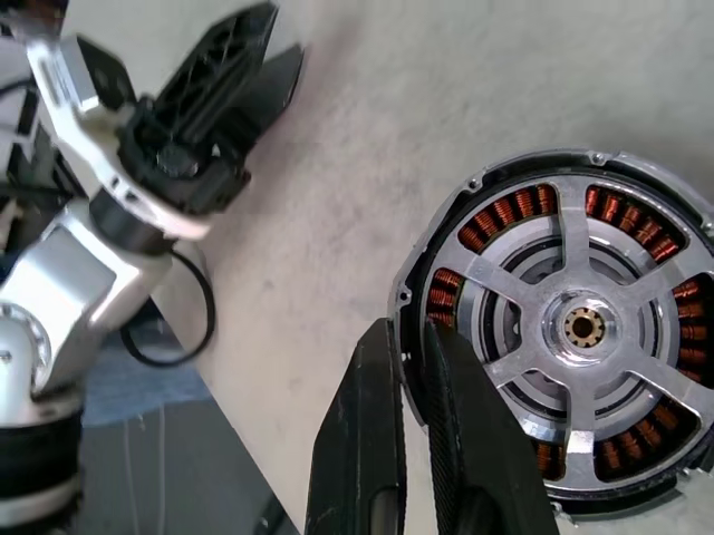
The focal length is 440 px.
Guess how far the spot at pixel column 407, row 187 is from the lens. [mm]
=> 192 millimeters.
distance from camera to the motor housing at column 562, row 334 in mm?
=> 94 millimeters.
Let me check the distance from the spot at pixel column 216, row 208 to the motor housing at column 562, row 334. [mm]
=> 186 millimeters.
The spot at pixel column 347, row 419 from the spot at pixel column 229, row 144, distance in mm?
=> 191 millimeters.
